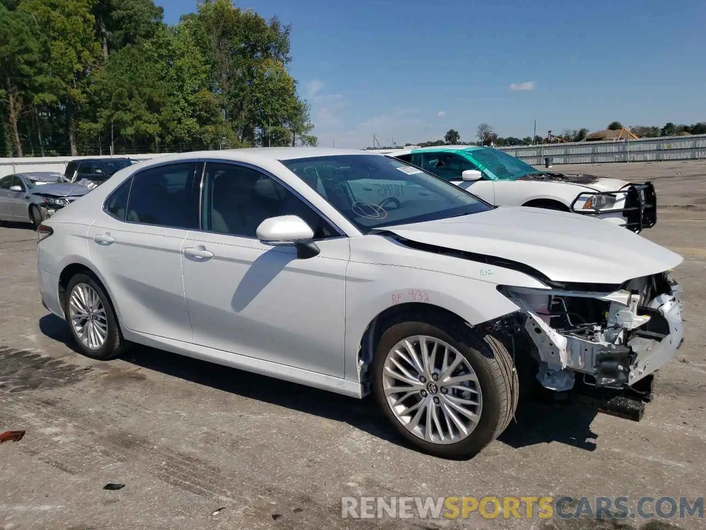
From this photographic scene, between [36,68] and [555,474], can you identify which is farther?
[36,68]

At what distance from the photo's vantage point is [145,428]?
3993 mm

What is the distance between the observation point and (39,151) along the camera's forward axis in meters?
48.8

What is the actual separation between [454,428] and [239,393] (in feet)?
5.92

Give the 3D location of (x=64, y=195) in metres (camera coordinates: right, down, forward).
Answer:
(-7.11, -1.72, 15.25)

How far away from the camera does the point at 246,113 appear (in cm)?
5711

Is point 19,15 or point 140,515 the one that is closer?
point 140,515

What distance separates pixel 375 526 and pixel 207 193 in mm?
2593

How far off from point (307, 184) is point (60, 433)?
224cm

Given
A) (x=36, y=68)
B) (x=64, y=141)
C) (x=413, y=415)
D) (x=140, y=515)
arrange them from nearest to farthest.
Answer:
1. (x=140, y=515)
2. (x=413, y=415)
3. (x=36, y=68)
4. (x=64, y=141)

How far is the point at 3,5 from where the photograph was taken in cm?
4875

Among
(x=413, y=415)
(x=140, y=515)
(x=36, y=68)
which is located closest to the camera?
(x=140, y=515)

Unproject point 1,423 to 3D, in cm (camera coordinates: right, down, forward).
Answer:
(-235, 105, 414)

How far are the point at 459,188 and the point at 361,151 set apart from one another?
0.84 metres

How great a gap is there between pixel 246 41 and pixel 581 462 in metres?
59.1

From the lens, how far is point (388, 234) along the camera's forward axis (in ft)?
12.0

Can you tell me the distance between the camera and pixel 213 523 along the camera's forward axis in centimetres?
294

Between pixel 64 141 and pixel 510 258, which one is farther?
pixel 64 141

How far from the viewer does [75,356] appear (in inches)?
215

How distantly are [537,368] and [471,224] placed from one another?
0.95 metres

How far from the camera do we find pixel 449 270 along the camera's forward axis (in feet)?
10.8

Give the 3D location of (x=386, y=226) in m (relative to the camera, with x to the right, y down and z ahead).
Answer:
(0.21, -0.24, 3.80)

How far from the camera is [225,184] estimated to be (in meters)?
4.37
